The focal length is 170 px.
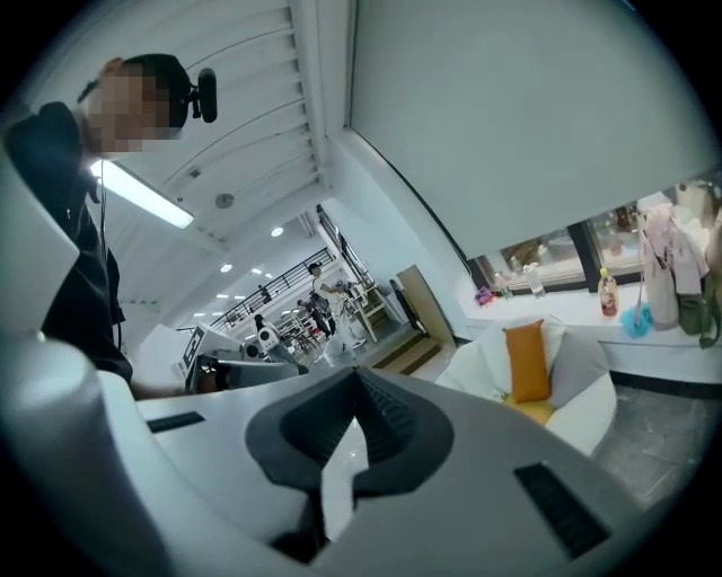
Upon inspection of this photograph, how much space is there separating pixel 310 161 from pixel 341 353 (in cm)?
334.5

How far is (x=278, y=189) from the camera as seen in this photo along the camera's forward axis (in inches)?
87.64

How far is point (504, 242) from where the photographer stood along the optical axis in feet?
2.92

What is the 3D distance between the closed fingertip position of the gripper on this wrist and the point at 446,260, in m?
1.52

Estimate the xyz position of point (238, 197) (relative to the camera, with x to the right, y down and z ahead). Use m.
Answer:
(-1.614, -1.197, 1.869)

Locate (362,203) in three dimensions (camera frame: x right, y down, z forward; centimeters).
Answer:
(5.6, -101.9, 196.8)

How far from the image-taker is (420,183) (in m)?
1.28

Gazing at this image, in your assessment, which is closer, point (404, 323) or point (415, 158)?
point (415, 158)

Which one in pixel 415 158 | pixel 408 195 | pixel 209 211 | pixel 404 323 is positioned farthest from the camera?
pixel 404 323

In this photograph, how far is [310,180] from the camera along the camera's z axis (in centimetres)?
246.8

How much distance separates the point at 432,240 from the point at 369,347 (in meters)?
2.00

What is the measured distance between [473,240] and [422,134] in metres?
0.87

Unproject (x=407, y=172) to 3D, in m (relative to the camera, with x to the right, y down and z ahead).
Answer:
(0.445, -1.015, 1.327)

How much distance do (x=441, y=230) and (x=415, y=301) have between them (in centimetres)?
105.8

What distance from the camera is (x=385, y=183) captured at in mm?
1456

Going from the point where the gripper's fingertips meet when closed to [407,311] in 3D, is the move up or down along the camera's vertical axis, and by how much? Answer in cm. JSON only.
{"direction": "down", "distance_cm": 33.5}

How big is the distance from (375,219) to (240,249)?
2.23m

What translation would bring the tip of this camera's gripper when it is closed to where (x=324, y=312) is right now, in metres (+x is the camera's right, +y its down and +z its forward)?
(-0.599, 0.426, 2.885)

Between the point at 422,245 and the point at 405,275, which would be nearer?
the point at 422,245

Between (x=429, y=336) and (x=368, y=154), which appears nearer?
(x=368, y=154)

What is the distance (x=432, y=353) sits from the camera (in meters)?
1.86

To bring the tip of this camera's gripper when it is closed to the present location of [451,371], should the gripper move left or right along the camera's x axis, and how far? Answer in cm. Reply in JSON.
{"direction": "right", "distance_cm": 56.3}

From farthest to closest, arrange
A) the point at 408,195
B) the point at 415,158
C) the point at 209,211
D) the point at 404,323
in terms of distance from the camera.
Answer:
the point at 404,323, the point at 209,211, the point at 408,195, the point at 415,158

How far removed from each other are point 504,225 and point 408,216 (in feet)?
2.59

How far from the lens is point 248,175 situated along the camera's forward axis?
5.408 feet

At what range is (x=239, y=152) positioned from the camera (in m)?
1.28

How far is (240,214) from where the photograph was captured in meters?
2.18
